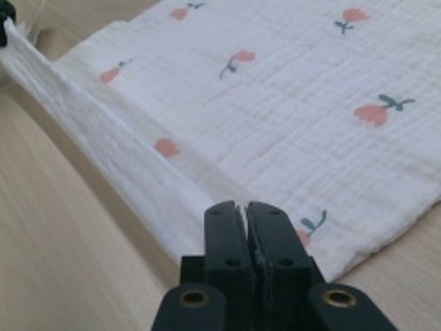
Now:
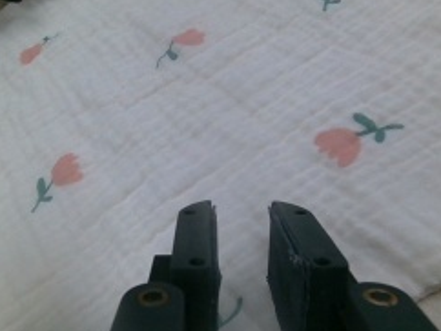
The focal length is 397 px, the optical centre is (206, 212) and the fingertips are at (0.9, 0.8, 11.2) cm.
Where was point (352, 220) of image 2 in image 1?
[391, 157]
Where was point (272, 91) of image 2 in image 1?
[315, 86]
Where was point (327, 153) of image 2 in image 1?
[365, 120]
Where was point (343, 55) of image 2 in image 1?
[362, 61]
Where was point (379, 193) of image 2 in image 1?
[407, 139]
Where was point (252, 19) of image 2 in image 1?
[289, 42]
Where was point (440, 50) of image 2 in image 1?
[431, 53]
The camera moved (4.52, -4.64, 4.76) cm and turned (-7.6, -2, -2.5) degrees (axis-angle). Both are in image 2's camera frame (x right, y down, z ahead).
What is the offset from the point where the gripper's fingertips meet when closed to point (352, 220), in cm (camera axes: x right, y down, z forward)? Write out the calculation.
In image 1: (391, 157)
Lens distortion: small
Corrected for the turn = (391, 157) rotated by (7.6, 2, 2.5) degrees = (417, 109)
Disparity in y = 109 - 220 = -111 px
Pixels from centre = 109 - 212 = -103 px
Depth = (focal length * move down - pixels from centre * move ahead) / disparity = (397 * (-4.64) - (-103) * 4.76) / (-111) = (-1842.08 - (-490.28)) / (-111) = -1351.8 / (-111) = 12.2 cm
Right of the camera = (x - centre x) * depth / focal length = (352 - 206) * 12.2 / 397 = 4.5 cm
Down from the camera = (y - centre y) * depth / focal length = (220 - 212) * 12.2 / 397 = 0.2 cm
Offset = (right, down, depth) - fingertips = (4.5, 0.2, 12.2) - (0.9, 0.8, 11.2) = (3.6, -0.6, 1.0) cm
Would the fingertips close on that exact spot? maybe
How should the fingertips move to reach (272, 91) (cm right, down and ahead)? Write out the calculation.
In image 1: (315, 86)
Lens distortion: small
Corrected for the turn = (315, 86) rotated by (7.6, 2, 2.5) degrees = (343, 29)
Disparity in x = 343 - 272 = 71 px
Pixels from centre = 343 - 206 = 137 px
Depth = (focal length * move right - pixels from centre * move ahead) / disparity = (397 * 4.52 - 137 * 4.76) / 71 = (1794.44 - 652.12) / 71 = 1142.32 / 71 = 16.1 cm
Right of the camera = (x - centre x) * depth / focal length = (272 - 206) * 16.1 / 397 = 2.7 cm
Down from the camera = (y - centre y) * depth / focal length = (91 - 212) * 16.1 / 397 = -4.9 cm
Offset = (right, down, depth) - fingertips = (2.7, -4.9, 16.1) - (0.9, 0.8, 11.2) = (1.8, -5.7, 4.9) cm
Would the fingertips close on that exact spot? no
